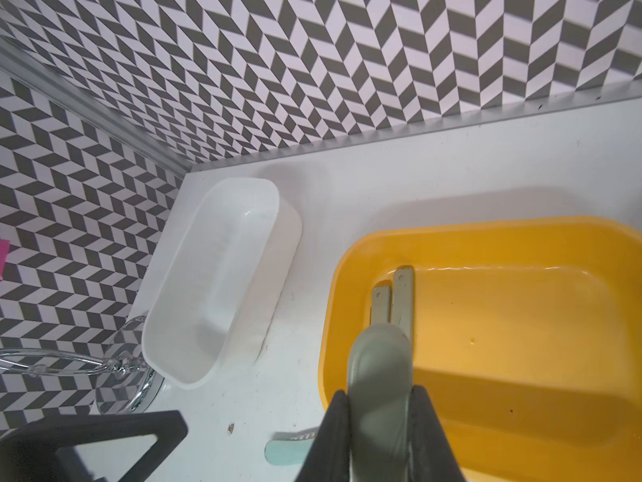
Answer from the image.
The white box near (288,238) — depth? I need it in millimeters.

357

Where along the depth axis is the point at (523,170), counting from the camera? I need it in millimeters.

260

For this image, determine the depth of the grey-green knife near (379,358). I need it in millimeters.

86

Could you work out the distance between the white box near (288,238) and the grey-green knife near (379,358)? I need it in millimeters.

280

